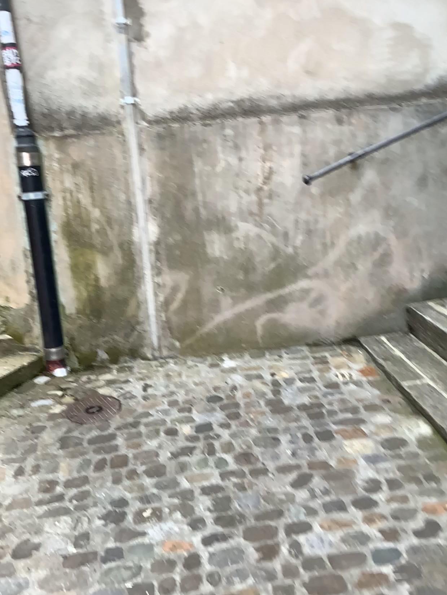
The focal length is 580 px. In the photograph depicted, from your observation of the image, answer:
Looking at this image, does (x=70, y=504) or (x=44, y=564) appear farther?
(x=70, y=504)

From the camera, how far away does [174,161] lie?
121 inches

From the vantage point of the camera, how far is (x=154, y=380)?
2995 millimetres

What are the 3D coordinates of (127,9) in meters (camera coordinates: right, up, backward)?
(-0.49, 1.49, -2.92)

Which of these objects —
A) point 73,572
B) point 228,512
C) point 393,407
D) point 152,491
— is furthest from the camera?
point 393,407

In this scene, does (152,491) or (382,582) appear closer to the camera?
(382,582)

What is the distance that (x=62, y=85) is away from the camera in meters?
2.99

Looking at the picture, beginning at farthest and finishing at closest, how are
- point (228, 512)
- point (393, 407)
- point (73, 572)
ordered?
point (393, 407)
point (228, 512)
point (73, 572)

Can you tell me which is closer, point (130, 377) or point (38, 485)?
point (38, 485)

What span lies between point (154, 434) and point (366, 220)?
5.41 feet

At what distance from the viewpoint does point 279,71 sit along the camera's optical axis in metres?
3.05

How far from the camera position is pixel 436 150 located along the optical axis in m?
3.15

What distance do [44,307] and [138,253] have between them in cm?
59

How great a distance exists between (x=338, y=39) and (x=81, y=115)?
1.43 metres

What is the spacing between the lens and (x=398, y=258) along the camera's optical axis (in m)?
3.26

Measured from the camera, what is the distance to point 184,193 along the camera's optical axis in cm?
311

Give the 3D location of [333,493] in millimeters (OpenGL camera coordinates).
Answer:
(391, -698, -2083)

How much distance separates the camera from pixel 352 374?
289 cm

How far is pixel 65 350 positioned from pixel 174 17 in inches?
73.9

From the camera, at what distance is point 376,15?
303cm

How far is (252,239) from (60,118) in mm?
1214

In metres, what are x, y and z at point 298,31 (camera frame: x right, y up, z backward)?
(0.40, 1.42, -3.01)

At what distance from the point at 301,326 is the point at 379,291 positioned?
1.61 ft
